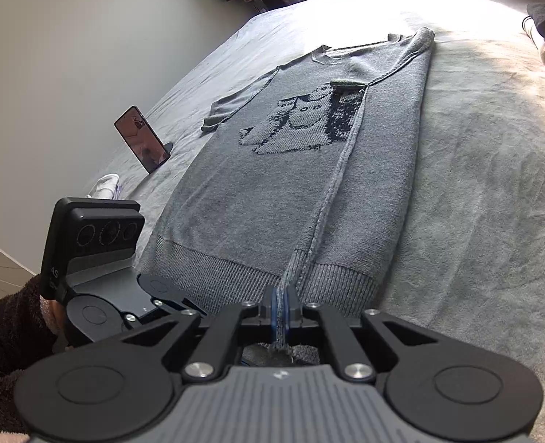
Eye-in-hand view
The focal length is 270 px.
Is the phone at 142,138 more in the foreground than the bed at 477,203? No
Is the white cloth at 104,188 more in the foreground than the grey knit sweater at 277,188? No
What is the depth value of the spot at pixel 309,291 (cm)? The camera is 18.8 cm from the spot at pixel 309,291.
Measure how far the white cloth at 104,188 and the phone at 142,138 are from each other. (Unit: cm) Roughly 16.7 cm.
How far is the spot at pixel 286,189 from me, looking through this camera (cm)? That's 29.2 cm.
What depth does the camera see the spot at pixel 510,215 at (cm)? Somewhere near 14.4 cm.
